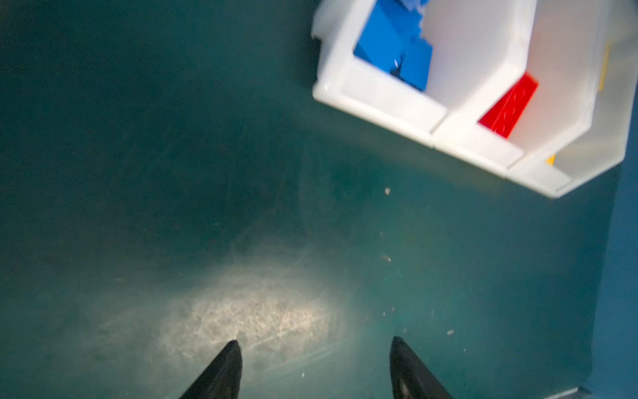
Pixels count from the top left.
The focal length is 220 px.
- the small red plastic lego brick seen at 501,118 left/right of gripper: Right.
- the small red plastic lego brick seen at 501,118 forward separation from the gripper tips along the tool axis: 0.18 m.
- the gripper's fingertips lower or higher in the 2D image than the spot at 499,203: Lower.
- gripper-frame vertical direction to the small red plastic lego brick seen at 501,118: Up.
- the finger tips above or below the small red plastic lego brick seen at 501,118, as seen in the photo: Below.
